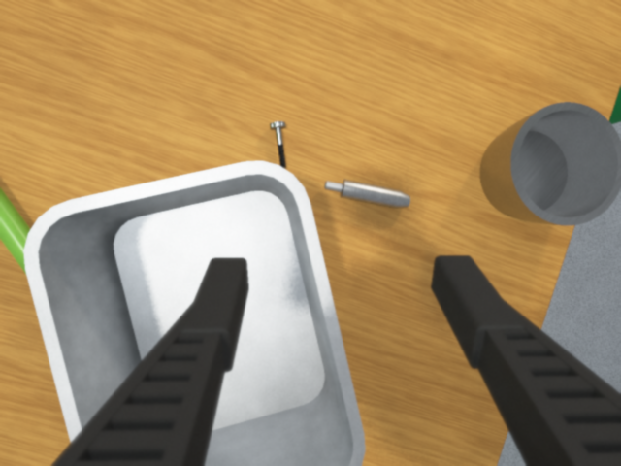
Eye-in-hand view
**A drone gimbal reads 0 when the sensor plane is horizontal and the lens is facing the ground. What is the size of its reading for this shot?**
Roughly 6 degrees.

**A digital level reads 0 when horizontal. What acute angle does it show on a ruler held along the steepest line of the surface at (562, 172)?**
Roughly 1 degree.

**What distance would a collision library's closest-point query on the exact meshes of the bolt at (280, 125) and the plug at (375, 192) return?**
Roughly 2.4 centimeters.

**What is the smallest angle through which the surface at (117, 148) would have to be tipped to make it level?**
Roughly 0 degrees.

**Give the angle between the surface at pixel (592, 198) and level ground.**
Roughly 86 degrees.

